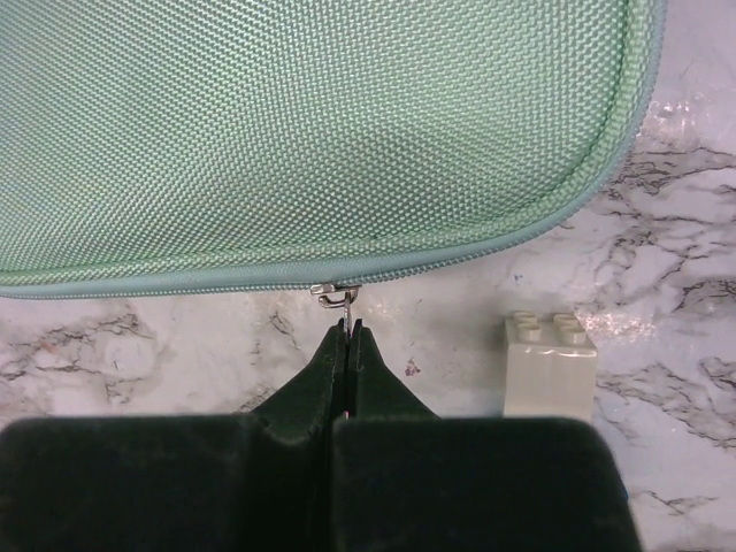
- distance camera point (688, 513)
[a] 12.1 cm
[b] 19.8 cm
- b
- What depth would a depth sensor at the camera report for point (90, 250)?
[a] 23.2 cm
[b] 11.6 cm
[c] 5.8 cm
- b
- What distance separates point (212, 388) from the camera?
[a] 11.3 cm
[b] 24.5 cm
[c] 53.2 cm
- b
- Compared to point (275, 413), how much farther from the lens is point (411, 300)?
[a] 24.7 cm
[b] 12.7 cm
- b
- Depth to point (382, 161), please.
[a] 6.6 cm
[b] 10.4 cm
- b
